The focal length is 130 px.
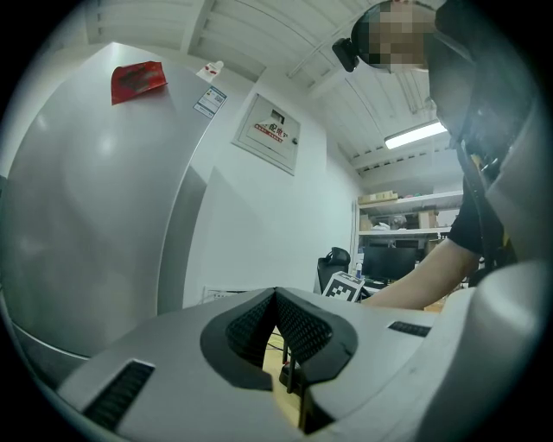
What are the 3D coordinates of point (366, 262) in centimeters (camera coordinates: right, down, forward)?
(111.4, 51.2, 135.6)

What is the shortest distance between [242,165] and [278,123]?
51.9 cm

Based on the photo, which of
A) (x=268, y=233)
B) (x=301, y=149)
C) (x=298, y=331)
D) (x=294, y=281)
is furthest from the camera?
(x=301, y=149)

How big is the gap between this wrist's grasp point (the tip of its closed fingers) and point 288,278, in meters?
0.791

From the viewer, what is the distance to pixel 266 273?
0.737m

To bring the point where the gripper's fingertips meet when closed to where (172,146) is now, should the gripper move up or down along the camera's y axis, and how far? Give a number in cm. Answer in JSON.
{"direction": "up", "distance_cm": 23.4}

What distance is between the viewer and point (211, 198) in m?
0.594

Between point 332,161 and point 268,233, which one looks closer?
point 268,233

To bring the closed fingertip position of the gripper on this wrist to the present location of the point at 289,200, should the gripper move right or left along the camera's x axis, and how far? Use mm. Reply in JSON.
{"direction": "right", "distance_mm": 85}

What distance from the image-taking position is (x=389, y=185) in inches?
78.93

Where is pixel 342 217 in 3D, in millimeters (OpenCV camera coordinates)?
(948, -42, 1715)

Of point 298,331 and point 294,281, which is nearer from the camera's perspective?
point 298,331

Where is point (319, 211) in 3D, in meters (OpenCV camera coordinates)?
(0.365, -0.082, 1.046)

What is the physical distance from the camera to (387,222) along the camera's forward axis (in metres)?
1.865

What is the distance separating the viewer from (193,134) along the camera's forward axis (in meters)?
0.275

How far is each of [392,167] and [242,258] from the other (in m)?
3.007

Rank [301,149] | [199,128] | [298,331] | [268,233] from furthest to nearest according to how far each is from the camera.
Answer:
[301,149]
[268,233]
[199,128]
[298,331]

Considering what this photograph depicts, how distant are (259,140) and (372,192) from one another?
2.696 meters

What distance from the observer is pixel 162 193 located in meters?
0.235

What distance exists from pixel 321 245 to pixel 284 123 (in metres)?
1.045

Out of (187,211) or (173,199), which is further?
(187,211)

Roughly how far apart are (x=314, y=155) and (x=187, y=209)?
3.506 ft

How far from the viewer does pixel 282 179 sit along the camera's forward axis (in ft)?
2.791

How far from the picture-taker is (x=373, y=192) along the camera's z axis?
2.375 meters

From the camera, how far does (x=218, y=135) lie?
626 millimetres

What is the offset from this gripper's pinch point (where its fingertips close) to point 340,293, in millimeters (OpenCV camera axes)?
(119, 91, 111)

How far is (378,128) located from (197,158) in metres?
2.371
